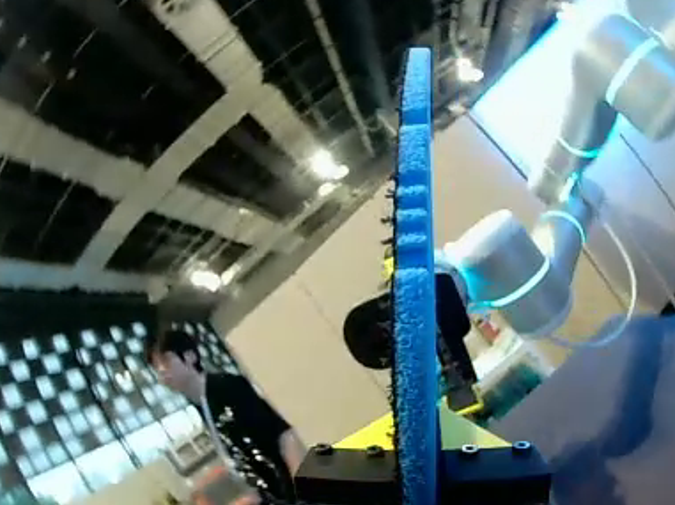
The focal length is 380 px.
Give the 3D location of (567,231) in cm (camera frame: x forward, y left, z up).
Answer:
(48.8, -34.4, 3.5)

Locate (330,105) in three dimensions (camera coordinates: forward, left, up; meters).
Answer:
(6.042, 0.205, 2.477)

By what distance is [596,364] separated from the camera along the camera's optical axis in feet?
2.434

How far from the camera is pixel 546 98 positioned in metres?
1.688

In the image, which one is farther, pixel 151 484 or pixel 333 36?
pixel 151 484

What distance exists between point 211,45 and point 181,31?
0.468m

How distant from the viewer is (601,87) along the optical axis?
36.7 cm

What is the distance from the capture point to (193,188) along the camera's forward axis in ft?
18.124

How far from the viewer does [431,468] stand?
0.064 m

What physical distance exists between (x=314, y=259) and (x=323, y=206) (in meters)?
5.025

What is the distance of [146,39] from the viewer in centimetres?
335.4

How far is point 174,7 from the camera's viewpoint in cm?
314.0

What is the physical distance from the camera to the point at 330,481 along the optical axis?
73mm

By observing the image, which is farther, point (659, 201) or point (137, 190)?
point (137, 190)

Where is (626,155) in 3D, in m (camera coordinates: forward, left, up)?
(1.850, -1.835, 0.677)

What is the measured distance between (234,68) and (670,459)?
16.811 feet

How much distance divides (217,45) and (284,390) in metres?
3.840

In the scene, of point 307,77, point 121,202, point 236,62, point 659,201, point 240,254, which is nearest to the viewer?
point 659,201

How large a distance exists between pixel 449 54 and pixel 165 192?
5.362m

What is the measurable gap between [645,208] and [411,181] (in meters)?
2.609

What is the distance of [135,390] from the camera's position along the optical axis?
636.5cm

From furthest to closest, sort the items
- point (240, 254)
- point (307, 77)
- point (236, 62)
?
point (240, 254) → point (307, 77) → point (236, 62)

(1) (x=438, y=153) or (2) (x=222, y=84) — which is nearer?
(1) (x=438, y=153)
